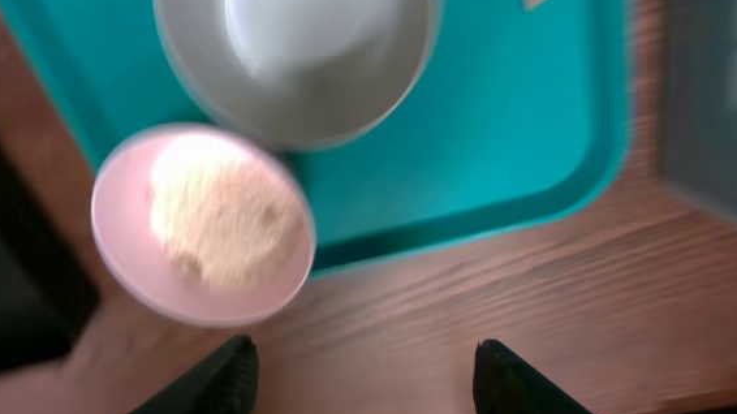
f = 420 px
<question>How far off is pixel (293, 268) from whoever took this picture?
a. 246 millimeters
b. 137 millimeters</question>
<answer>a</answer>
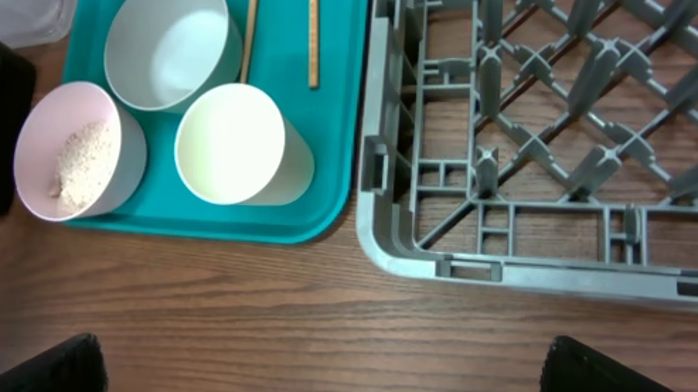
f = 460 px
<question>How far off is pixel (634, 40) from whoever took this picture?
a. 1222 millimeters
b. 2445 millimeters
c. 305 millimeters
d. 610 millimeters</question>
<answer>c</answer>
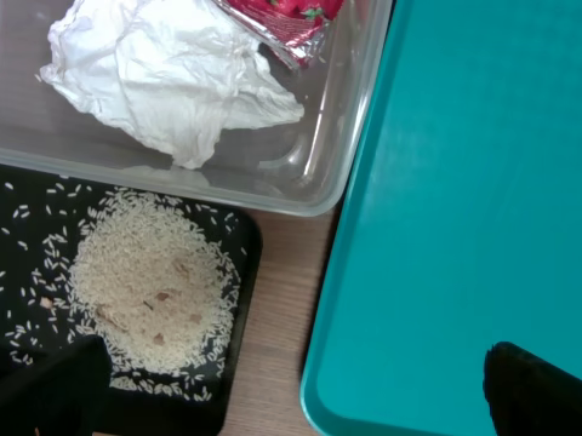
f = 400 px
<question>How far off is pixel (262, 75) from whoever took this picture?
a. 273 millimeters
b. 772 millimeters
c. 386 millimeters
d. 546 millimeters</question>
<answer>a</answer>
